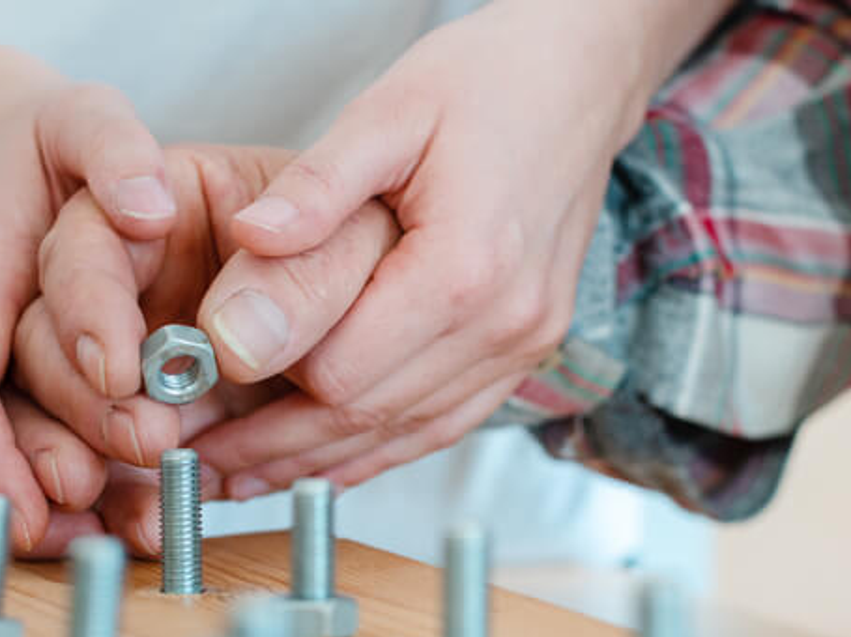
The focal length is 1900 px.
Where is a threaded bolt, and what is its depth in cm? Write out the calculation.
Location: (180, 522)
Endpoints: (180, 449), (182, 593)
Apparent size = √((182 - 180)² + (593 - 449)²) = 144 px
Physical size ≈ 3.5 cm
Depth = focal length · physical size / apparent size = 1900 · 3.5 / 144 = 46.2 cm
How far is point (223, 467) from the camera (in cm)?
59.6
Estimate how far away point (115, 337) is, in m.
0.493
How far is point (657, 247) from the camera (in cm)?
67.2
